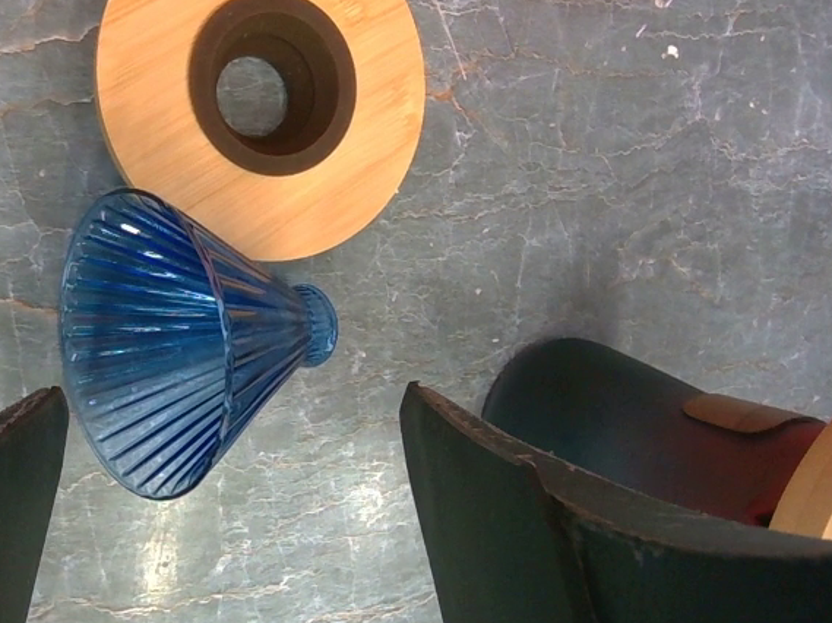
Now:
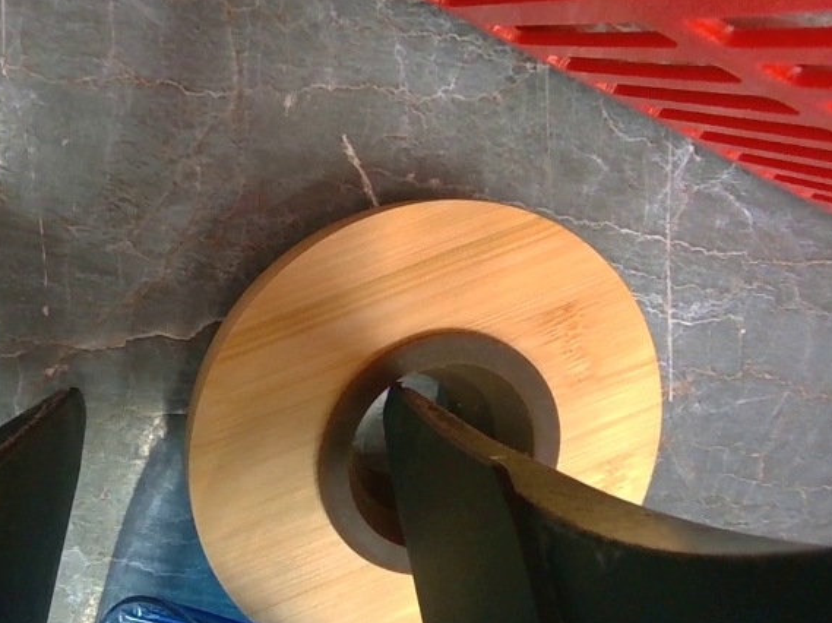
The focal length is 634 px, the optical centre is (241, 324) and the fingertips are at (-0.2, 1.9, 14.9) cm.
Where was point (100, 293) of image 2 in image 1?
[8, 8]
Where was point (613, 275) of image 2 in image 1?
out of view
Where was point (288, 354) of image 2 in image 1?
[151, 16]
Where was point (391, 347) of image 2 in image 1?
[220, 5]
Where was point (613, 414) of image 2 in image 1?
[386, 45]
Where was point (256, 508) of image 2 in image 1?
[152, 129]
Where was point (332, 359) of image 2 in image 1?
[182, 16]
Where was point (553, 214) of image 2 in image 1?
out of view
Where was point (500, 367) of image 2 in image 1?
[298, 12]
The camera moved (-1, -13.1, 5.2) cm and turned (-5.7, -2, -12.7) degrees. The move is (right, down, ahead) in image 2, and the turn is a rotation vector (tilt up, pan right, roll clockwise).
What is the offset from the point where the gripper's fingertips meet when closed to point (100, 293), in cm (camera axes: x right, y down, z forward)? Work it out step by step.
Match in image 1: (8, 8)
Lens distortion: small
Without the rotation = (8, 8) rotated by (5.7, 2, 12.7) degrees = (105, -115)
Shift in y = -115 - 293 = -408 px
Pixels from centre = -115 - 324 = -439 px
Depth = (focal length * move down - pixels from centre * move ahead) / shift = (634 * (-13.1) - (-439) * 5.2) / (-408) = (-8305.4 - (-2282.8)) / (-408) = -6022.6 / (-408) = 14.8 cm
Right of the camera = (x - centre x) * depth / focal length = (100 - 241) * 14.8 / 634 = -3.3 cm
Down from the camera = (y - centre y) * depth / focal length = (293 - 324) * 14.8 / 634 = -0.7 cm
From the fingertips = (right, down, depth) - fingertips = (-3.3, -0.7, 14.8) - (-0.2, 1.9, 14.9) = (-3.1, -2.6, -0.1) cm
Between the fingers? no
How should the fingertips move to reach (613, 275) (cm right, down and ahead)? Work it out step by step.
Match in image 1: out of view, so can't triangulate
Estimated depth ≈ 14.7 cm
Right of the camera = (x - centre x) * depth / focal length = (613 - 241) * 14.7 / 634 = 8.6 cm
Down from the camera = (y - centre y) * depth / focal length = (275 - 324) * 14.7 / 634 = -1.1 cm
From the fingertips = (right, down, depth) - fingertips = (8.6, -1.1, 14.7) - (-0.2, 1.9, 14.9) = (8.8, -3.0, -0.2) cm
Between the fingers? no
